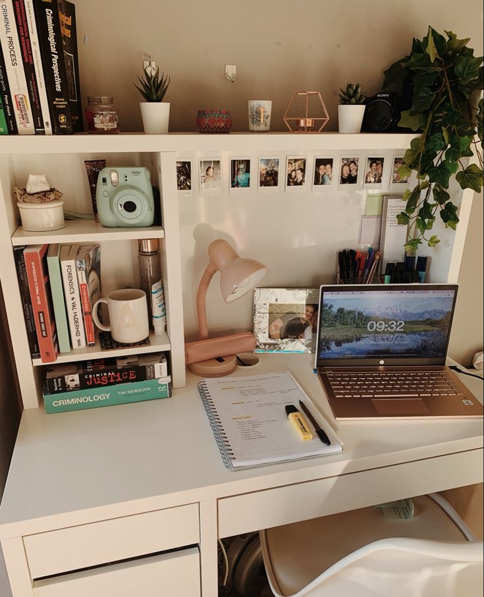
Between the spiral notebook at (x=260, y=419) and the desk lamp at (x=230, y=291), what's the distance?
26 cm

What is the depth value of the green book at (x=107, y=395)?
150 cm

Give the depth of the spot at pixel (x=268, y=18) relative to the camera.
154 cm

